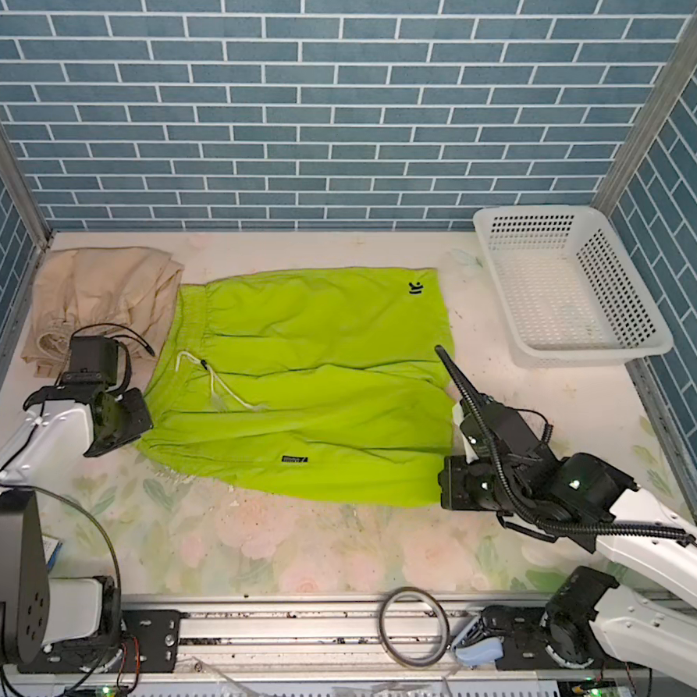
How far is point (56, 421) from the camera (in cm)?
58.9
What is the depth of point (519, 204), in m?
1.235
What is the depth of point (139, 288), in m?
1.083
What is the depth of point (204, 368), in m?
1.000
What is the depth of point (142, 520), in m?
0.858
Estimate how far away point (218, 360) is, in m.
1.042
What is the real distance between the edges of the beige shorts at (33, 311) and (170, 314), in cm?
25.5
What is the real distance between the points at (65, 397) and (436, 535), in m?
0.563
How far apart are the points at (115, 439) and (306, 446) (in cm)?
28.4
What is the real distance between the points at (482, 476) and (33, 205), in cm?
102.7
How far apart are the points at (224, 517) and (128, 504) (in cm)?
15.0
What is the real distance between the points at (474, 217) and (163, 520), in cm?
78.8
